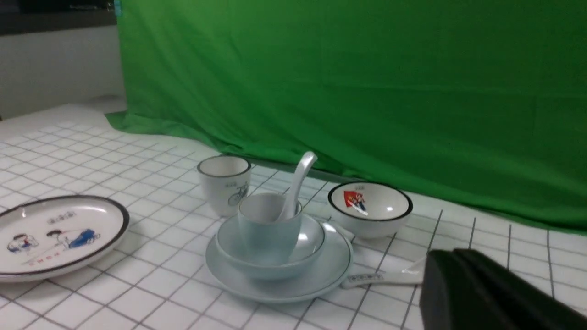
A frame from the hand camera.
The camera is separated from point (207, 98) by 0.89 m.
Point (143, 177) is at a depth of 0.75 m.
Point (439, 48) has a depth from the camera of 0.63 m.
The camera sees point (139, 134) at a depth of 0.94 m.
